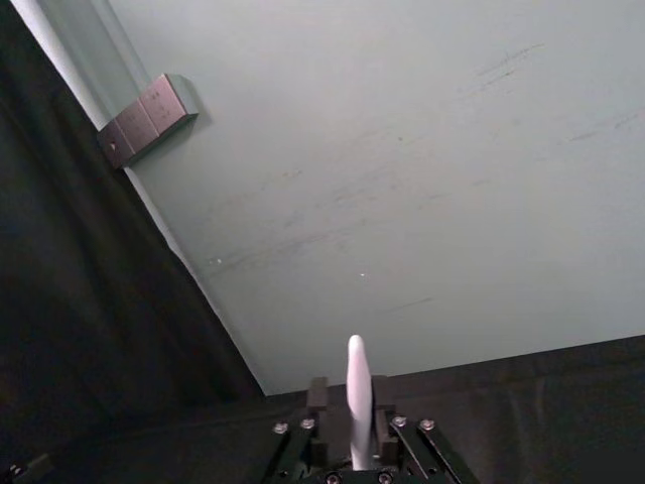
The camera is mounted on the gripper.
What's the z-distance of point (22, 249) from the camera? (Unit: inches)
Maybe 31.7 inches.

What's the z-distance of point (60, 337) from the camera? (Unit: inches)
Maybe 32.6 inches.

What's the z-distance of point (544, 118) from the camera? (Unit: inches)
Maybe 23.3 inches.

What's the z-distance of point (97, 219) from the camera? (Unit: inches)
Maybe 35.0 inches.

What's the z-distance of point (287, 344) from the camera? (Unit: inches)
Maybe 37.6 inches.

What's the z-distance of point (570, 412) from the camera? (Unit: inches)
Maybe 12.8 inches.

